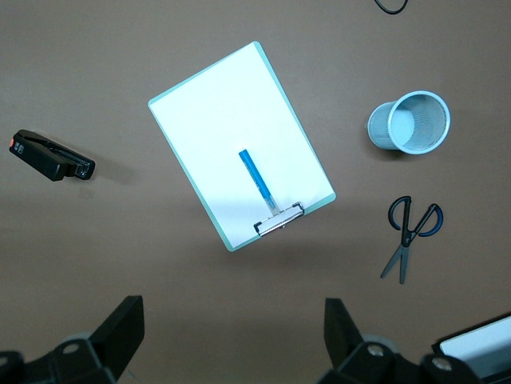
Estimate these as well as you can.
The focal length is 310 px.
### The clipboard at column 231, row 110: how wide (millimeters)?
220

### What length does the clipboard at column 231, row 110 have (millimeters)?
309

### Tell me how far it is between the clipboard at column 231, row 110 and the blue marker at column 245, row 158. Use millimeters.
88

